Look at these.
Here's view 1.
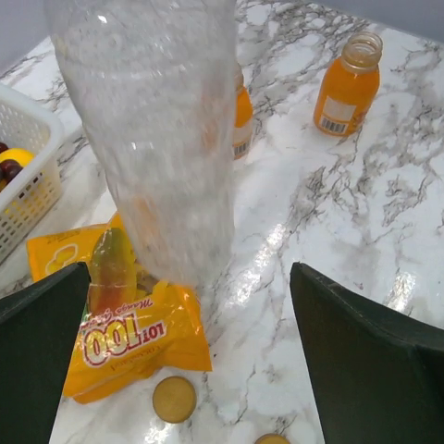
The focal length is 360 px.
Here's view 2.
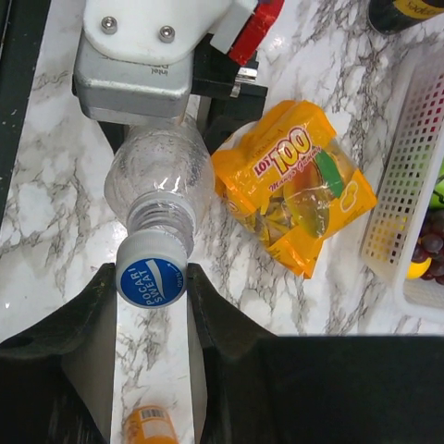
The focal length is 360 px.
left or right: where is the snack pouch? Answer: right
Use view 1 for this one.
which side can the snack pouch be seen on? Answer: left
